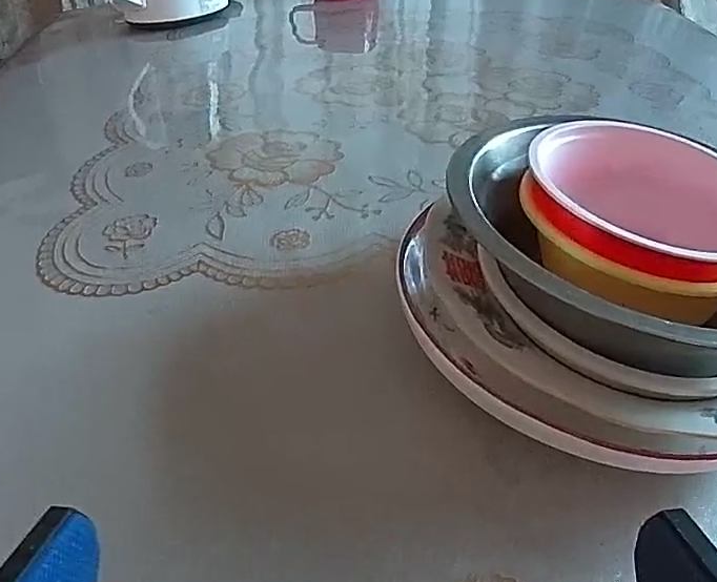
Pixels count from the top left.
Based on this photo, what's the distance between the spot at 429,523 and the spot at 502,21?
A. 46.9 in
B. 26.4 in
B. 26.4 in
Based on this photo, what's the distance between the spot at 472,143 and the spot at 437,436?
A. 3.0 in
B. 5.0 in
B. 5.0 in
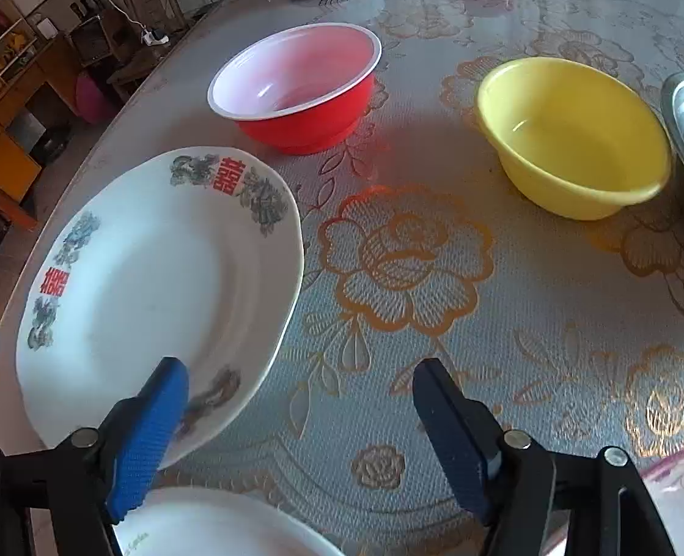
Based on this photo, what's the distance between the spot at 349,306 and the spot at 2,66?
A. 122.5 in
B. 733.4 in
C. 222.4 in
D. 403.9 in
A. 122.5 in
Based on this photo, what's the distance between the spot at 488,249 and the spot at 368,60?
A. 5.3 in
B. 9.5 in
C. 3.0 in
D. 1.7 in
A. 5.3 in
